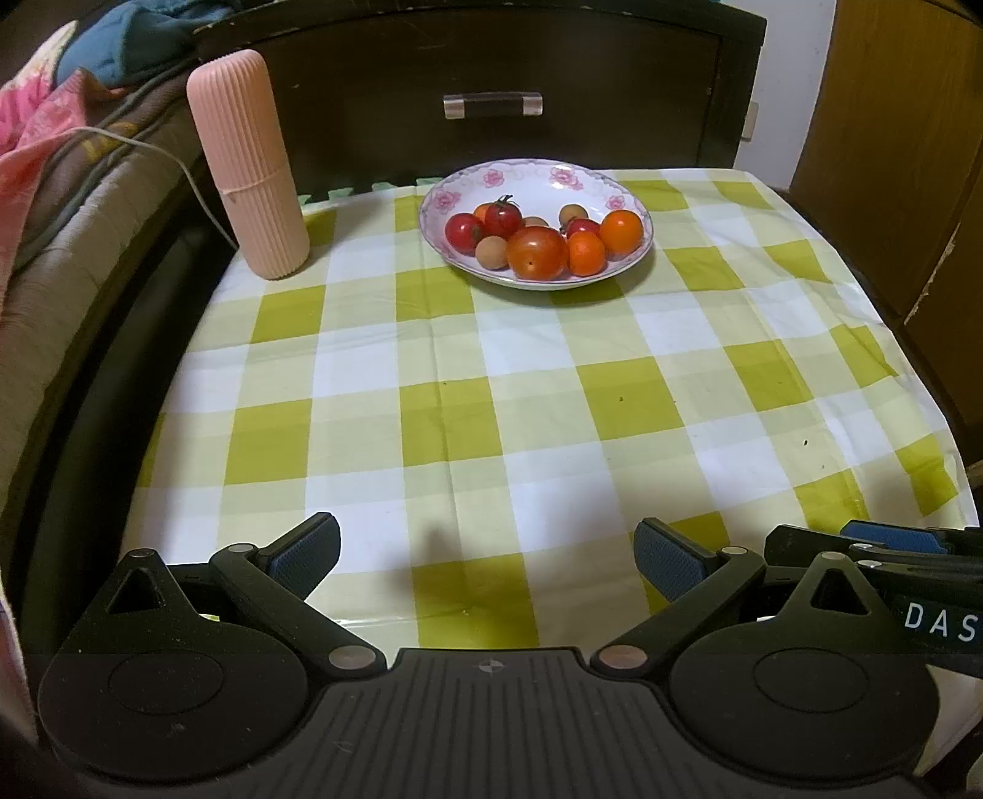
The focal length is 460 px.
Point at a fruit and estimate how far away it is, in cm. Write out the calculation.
Position in the image: (541, 239)
Opposite edges: (506, 253), (567, 253)
Size in the image = 567 − 506 = 61 px
Real size ≈ 4.2 cm
Distance from the camera = focal length × real size / size in the image = 460 × 4.2 / 61 = 31.7 cm
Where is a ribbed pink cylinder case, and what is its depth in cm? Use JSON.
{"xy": [247, 165], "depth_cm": 25.2}
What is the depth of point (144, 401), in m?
0.261
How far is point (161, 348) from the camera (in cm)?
28.9
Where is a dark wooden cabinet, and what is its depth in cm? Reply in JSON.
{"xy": [493, 72], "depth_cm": 33.8}
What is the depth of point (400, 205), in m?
0.397
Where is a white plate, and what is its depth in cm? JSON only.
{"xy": [533, 185], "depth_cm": 38.8}
